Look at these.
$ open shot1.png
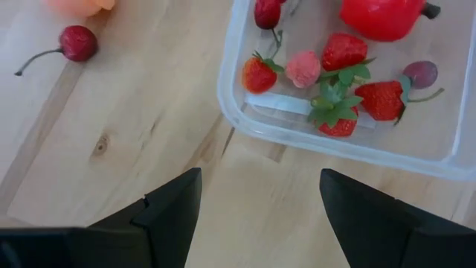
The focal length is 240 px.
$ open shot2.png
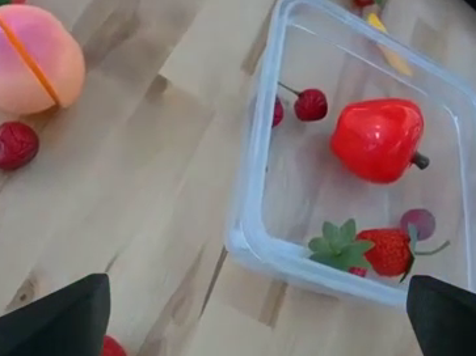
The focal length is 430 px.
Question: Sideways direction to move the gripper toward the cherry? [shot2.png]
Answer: Right

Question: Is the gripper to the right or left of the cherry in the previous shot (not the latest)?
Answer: Right

